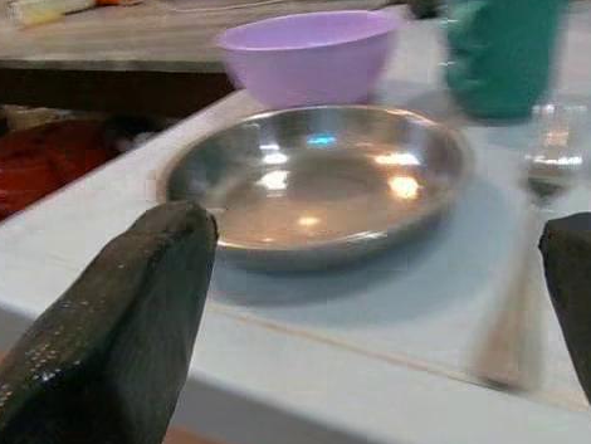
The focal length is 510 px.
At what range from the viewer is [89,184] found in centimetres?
33.5

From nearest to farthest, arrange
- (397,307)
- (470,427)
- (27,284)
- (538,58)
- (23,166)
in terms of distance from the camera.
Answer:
(470,427), (397,307), (27,284), (538,58), (23,166)

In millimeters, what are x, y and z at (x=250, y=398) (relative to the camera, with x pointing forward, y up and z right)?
(180, -61, -15)

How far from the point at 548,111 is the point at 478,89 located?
0.059 meters

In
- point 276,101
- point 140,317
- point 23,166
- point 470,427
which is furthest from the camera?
point 23,166

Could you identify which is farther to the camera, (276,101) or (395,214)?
(276,101)

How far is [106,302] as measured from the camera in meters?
0.066

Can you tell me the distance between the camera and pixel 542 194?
0.826ft

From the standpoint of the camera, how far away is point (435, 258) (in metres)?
0.223

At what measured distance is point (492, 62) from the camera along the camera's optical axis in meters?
0.307

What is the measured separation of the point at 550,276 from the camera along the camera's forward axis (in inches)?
3.79

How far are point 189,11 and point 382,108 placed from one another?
2.441 feet

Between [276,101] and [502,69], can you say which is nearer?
[502,69]

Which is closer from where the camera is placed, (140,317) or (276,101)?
(140,317)

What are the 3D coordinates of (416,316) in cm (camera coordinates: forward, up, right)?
(19.7, -3.6, 4.7)

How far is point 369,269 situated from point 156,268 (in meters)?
0.160

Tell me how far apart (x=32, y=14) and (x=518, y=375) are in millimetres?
1141

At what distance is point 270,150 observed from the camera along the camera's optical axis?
0.312 meters

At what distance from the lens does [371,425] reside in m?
0.160

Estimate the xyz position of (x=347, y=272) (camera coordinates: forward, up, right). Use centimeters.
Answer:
(22.4, -2.2, 2.3)

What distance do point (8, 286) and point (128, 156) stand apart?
0.454ft

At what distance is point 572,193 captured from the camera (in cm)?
25.0

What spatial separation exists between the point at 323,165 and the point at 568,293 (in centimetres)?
21.8
